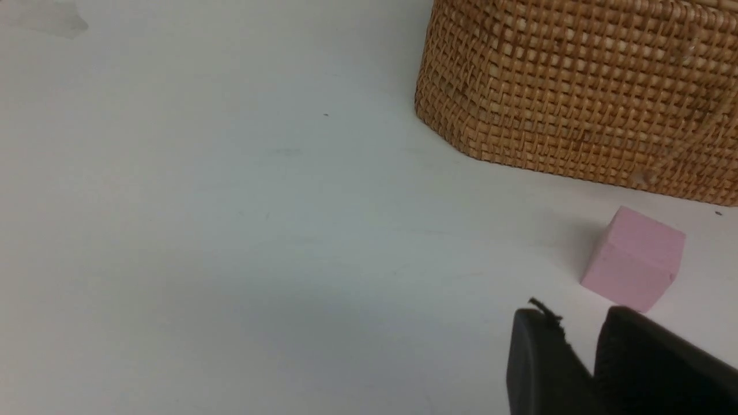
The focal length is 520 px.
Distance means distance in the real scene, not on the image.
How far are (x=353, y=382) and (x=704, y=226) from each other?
253 mm

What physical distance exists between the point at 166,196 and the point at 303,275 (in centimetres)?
8.8

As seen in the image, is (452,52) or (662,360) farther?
(452,52)

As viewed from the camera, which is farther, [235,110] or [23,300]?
[235,110]

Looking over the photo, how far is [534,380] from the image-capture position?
0.088 meters

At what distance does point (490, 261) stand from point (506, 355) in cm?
5.7

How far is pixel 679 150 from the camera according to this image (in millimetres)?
316

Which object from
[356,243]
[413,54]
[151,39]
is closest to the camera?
[356,243]

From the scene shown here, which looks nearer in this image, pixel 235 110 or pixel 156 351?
pixel 156 351

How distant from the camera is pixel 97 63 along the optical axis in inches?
13.93

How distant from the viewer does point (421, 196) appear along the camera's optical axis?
0.309 metres

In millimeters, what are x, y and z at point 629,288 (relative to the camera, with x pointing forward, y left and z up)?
(265, -130, -38)

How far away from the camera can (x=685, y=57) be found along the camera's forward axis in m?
0.279

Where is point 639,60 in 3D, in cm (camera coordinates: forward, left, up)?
(28.4, -14.5, 8.4)

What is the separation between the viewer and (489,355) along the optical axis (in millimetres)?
238

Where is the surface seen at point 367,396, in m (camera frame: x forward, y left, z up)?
(0.214, 0.002, -0.075)

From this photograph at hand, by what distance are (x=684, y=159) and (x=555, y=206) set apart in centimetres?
8.5

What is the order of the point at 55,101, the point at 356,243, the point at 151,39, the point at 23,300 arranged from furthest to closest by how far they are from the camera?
1. the point at 151,39
2. the point at 55,101
3. the point at 356,243
4. the point at 23,300

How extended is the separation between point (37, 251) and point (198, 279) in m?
0.074

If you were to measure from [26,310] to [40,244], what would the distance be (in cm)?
3.7

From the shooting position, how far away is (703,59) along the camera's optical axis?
278mm

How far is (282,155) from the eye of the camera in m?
0.316

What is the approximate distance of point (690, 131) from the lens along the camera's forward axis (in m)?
0.307
